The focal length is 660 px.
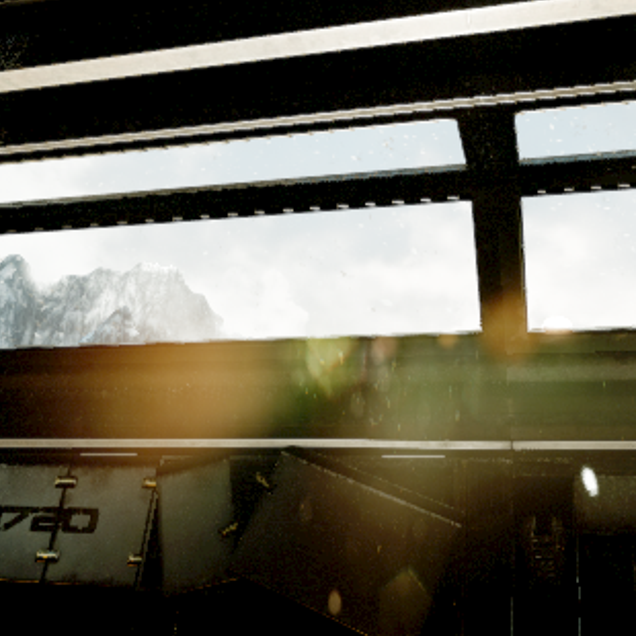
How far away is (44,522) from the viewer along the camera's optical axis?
364cm

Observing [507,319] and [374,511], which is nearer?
[507,319]

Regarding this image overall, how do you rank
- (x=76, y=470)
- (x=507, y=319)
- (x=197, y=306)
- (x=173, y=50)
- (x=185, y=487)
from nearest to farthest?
(x=173, y=50) → (x=507, y=319) → (x=185, y=487) → (x=76, y=470) → (x=197, y=306)

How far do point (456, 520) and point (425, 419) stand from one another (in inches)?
18.5

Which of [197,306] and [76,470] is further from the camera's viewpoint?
[197,306]

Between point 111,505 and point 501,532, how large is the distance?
1.99m

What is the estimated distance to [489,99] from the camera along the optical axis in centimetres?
212

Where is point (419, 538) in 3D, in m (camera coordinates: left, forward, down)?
(-0.47, 2.88, 1.00)

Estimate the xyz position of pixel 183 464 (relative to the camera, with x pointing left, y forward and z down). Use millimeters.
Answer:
(653, 3475, 759)

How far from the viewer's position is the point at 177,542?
3312 mm

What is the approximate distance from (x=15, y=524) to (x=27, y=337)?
2030 inches

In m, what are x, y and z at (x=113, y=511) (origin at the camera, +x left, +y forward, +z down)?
(1.00, 3.52, 1.00)

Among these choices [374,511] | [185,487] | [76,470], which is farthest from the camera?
[76,470]

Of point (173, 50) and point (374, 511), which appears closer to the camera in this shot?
point (173, 50)

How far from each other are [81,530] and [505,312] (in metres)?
2.42

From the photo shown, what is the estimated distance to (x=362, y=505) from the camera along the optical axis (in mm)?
3030

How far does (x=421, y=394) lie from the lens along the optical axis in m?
2.95

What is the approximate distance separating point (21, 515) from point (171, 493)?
863 millimetres

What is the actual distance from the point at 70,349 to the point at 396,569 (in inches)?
75.8

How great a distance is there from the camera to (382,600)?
283 cm

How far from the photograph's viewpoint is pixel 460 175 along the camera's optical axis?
2514 mm

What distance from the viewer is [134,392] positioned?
3464mm

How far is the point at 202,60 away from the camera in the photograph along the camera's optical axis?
2177 mm
